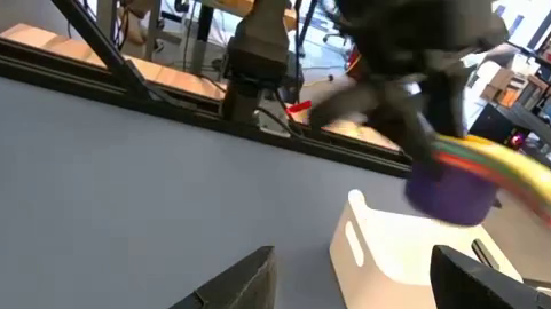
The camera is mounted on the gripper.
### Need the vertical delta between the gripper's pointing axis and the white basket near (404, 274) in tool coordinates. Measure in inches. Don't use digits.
Down: five inches.

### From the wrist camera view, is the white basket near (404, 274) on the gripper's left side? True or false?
False.

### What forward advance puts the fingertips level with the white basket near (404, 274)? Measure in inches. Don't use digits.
Eight inches.

